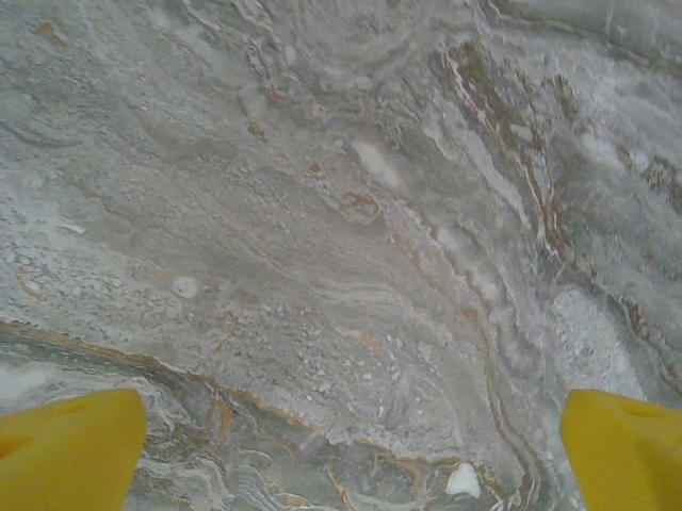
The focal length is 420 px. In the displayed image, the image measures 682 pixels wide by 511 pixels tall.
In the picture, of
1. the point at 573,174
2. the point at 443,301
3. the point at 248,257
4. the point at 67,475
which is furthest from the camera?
the point at 573,174

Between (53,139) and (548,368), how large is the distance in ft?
0.925

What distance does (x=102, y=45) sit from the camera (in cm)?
18.9

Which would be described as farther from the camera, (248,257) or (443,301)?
(443,301)

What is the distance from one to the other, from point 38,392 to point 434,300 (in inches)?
7.41

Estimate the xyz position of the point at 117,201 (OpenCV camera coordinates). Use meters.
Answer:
(-0.103, -0.025, 0.187)

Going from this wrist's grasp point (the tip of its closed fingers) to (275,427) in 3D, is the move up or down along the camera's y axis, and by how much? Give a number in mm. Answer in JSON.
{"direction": "down", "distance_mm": 47}

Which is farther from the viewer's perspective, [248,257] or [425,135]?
[425,135]

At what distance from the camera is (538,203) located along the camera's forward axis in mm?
251

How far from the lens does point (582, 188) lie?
0.261 meters

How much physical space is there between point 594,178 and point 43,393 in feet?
1.044

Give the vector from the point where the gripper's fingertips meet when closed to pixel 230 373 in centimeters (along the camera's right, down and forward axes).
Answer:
(-5.6, 2.0, 10.3)

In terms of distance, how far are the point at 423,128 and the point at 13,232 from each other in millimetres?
202

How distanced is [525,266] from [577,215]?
0.051 m

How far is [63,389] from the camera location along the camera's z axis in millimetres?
177

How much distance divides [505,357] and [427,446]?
0.219 ft

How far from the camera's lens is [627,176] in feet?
0.892

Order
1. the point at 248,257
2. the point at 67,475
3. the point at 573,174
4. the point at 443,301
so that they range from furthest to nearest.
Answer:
the point at 573,174
the point at 443,301
the point at 248,257
the point at 67,475

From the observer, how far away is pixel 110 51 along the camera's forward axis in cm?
18.9

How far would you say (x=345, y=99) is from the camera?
220 mm

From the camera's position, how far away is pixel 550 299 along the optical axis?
0.817 ft

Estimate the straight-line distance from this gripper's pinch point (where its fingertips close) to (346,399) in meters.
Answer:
0.124

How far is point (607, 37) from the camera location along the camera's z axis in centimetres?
27.4

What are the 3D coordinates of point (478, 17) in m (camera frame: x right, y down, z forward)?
(0.079, -0.142, 0.247)

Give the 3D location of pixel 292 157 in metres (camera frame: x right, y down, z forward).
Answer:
(-0.027, -0.050, 0.210)

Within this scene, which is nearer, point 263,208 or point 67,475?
point 67,475

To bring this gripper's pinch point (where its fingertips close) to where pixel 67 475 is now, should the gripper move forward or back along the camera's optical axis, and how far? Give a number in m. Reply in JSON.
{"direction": "back", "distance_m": 0.022}
